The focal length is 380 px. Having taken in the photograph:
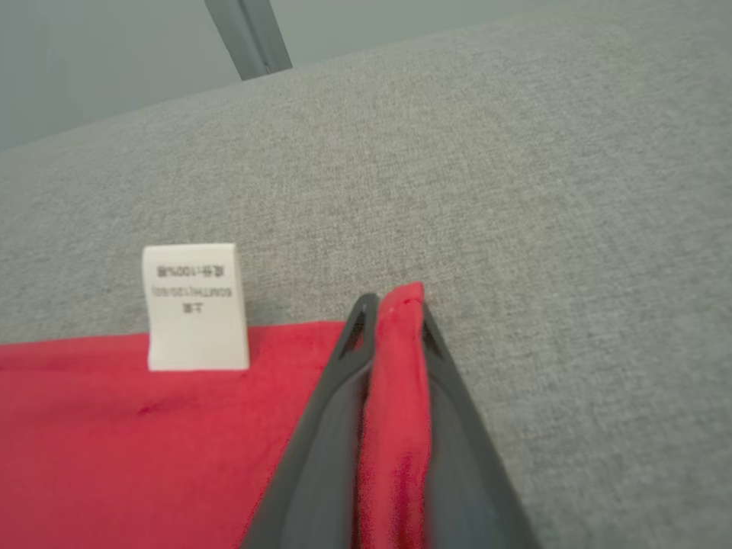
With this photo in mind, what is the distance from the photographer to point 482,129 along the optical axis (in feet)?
0.470

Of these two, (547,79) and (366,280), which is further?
(547,79)

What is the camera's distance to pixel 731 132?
4.72 inches

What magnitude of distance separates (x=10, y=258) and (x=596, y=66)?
0.856 feet

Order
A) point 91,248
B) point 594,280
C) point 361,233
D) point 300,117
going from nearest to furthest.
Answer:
point 594,280 < point 361,233 < point 91,248 < point 300,117

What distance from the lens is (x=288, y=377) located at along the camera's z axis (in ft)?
0.300

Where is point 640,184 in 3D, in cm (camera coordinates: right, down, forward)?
(8.5, -2.8, 11.2)

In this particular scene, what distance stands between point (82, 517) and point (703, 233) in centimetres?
16.8

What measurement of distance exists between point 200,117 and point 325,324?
0.542ft

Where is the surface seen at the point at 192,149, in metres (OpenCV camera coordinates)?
(-0.082, -0.060, 0.179)

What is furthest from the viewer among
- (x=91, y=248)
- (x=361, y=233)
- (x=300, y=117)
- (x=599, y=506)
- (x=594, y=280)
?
(x=300, y=117)

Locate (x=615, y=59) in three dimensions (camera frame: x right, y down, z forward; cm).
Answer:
(11.1, -9.6, 16.0)

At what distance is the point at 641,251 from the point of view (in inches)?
3.89

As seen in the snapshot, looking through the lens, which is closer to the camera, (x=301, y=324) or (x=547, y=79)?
(x=301, y=324)

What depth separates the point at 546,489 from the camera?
0.239ft

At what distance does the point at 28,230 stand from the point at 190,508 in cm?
15.6

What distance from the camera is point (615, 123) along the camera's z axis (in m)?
0.132

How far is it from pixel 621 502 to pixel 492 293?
0.052 meters

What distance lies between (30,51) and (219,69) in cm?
23.3

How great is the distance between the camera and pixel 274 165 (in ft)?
0.506

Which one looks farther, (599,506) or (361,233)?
(361,233)

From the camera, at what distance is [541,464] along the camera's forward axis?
2.96 inches

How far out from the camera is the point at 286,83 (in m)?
0.210
